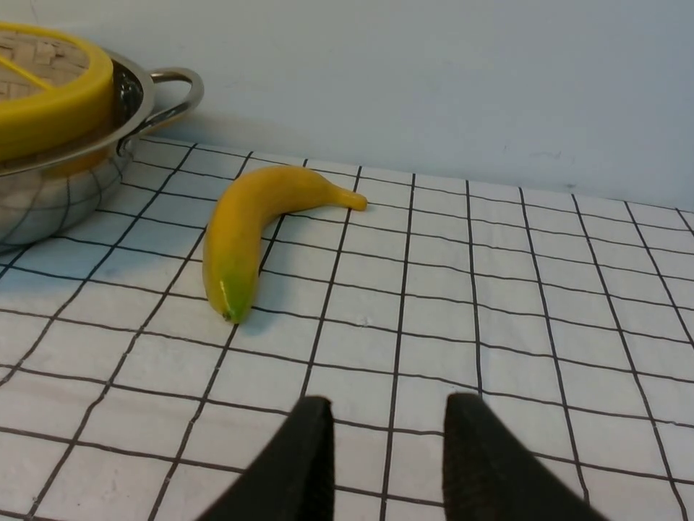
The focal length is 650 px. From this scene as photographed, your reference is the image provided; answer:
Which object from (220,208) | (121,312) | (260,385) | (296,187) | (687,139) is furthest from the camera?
(687,139)

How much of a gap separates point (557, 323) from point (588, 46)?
23.3 centimetres

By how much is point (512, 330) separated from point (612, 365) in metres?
0.062

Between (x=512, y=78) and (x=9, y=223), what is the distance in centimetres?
38.2

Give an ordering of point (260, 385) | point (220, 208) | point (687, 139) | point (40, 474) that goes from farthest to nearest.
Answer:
1. point (687, 139)
2. point (220, 208)
3. point (260, 385)
4. point (40, 474)

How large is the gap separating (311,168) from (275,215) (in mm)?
104

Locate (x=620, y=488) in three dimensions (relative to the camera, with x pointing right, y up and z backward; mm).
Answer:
(133, -111, -315)

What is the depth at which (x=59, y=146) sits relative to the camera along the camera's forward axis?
0.403 metres

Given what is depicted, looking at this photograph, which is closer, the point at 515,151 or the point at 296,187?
the point at 296,187

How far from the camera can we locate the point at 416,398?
1.154 feet

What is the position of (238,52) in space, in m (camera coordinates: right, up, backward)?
(-0.088, 0.170, -0.545)

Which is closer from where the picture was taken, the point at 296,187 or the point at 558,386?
the point at 558,386

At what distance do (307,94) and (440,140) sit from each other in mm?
120

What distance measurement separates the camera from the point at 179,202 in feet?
1.632

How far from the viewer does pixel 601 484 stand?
1.035ft

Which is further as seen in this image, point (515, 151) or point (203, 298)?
point (515, 151)

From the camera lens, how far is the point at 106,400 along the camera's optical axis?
13.05 inches

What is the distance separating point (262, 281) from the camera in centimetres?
42.6

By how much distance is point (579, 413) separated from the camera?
355 millimetres

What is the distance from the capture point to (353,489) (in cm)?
30.0

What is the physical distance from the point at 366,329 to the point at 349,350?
0.076 feet

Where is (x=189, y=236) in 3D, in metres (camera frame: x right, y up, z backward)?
(-0.109, 0.017, -0.461)

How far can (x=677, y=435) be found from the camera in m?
0.348
